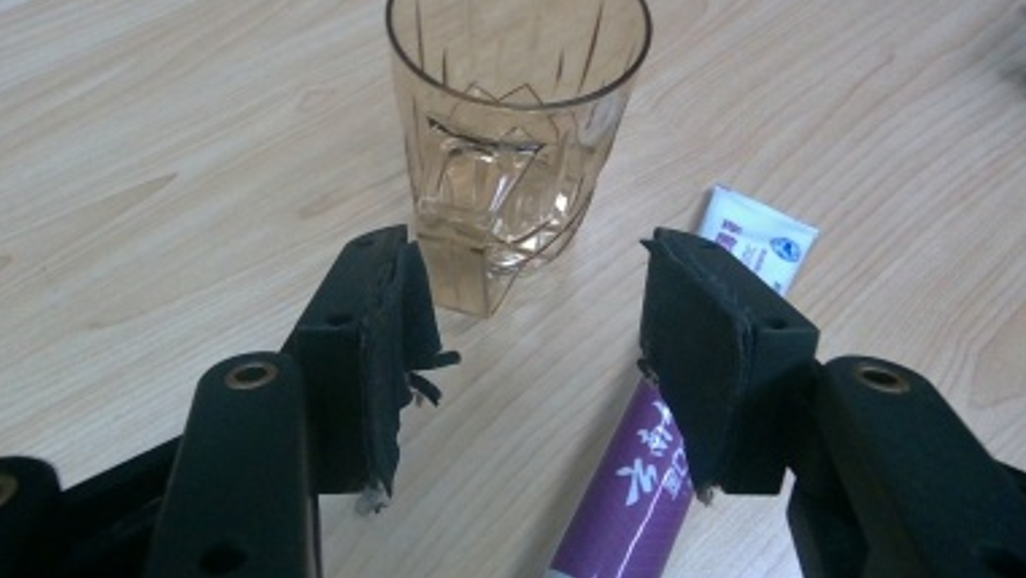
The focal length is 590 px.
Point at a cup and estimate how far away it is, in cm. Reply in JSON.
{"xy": [517, 14], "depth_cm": 21.3}
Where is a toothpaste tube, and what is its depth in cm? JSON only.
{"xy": [619, 536], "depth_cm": 16.8}
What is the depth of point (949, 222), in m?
0.259
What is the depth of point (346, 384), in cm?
7.5
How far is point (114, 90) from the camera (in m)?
0.286
